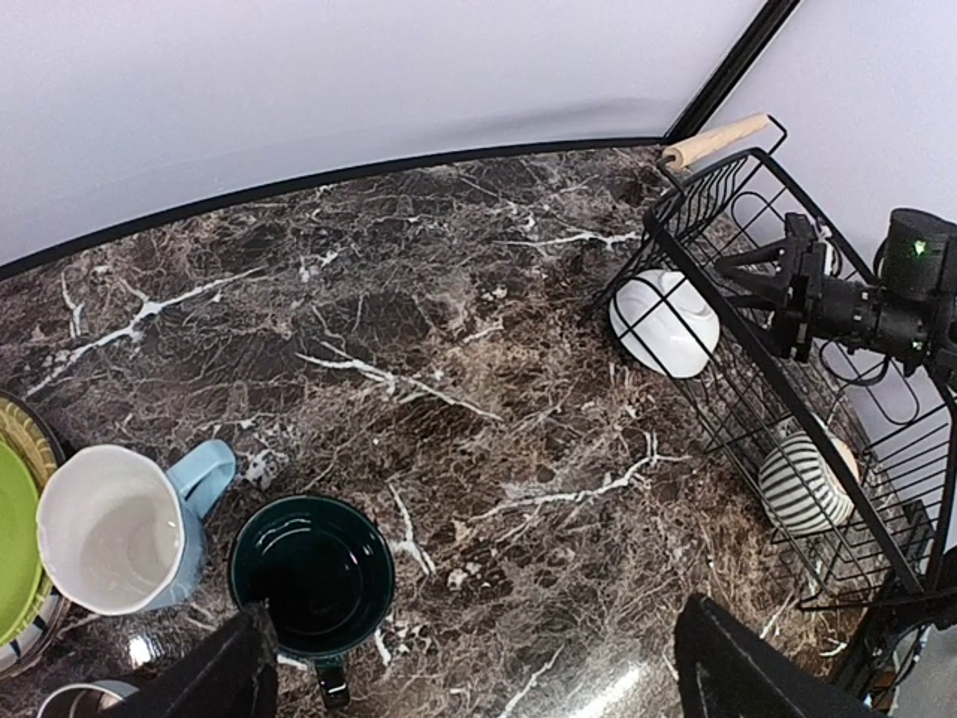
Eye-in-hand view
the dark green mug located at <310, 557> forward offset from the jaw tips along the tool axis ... 6.7 inches
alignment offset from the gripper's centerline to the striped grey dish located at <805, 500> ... 11.8 inches right and 7.1 inches down
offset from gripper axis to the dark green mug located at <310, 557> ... 4.2 inches left and 6.2 inches down
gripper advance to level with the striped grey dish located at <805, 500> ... 9.2 inches
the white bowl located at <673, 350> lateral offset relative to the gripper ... 7.2 inches right
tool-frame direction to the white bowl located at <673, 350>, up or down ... down
